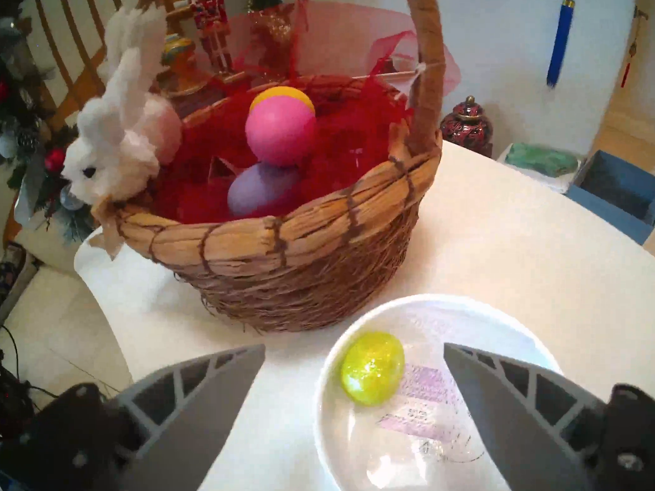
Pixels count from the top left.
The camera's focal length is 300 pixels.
The span of the pink egg at (280, 127) from edge to edge is 3.8 centimetres.
Looking through the camera, the pink egg at (280, 127) is about 16.0 centimetres away.
